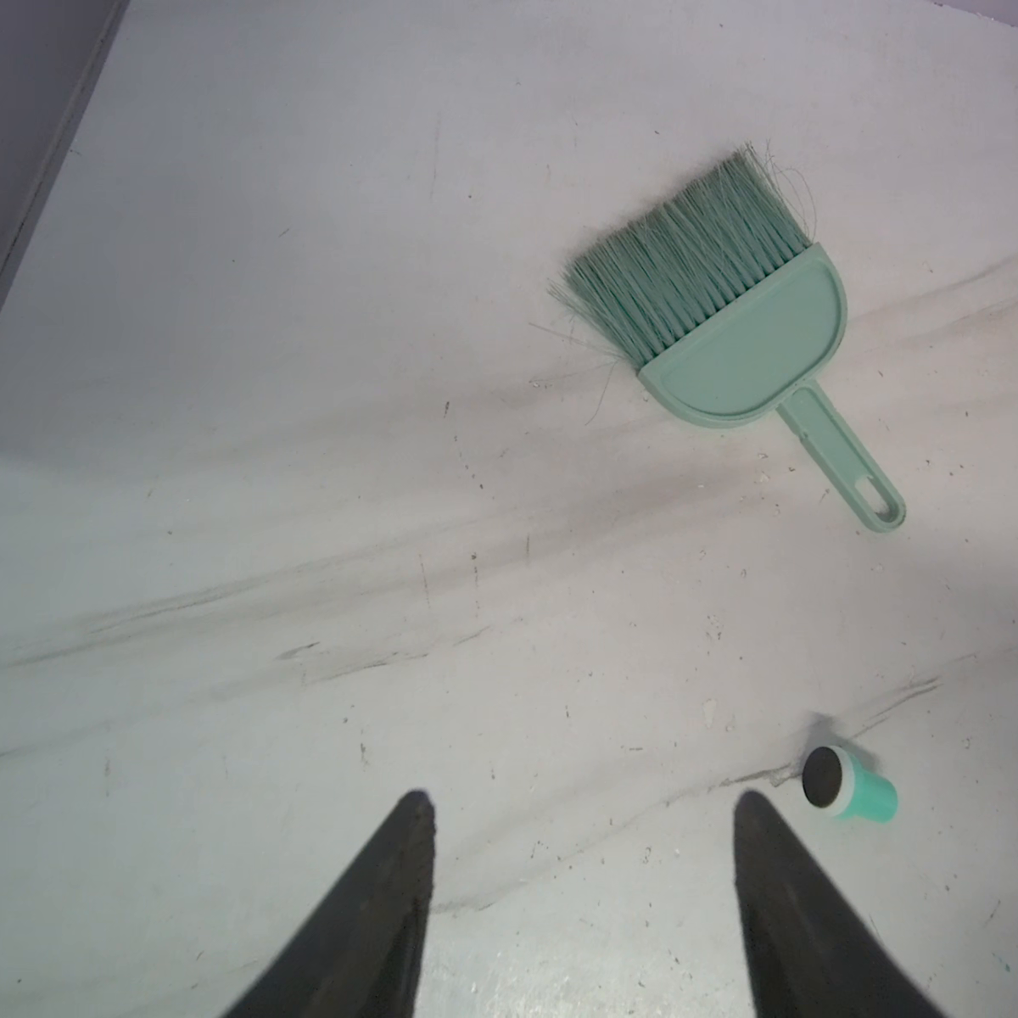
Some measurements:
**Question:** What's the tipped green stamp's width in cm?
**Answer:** 2.5

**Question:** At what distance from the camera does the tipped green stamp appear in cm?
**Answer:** 23.3

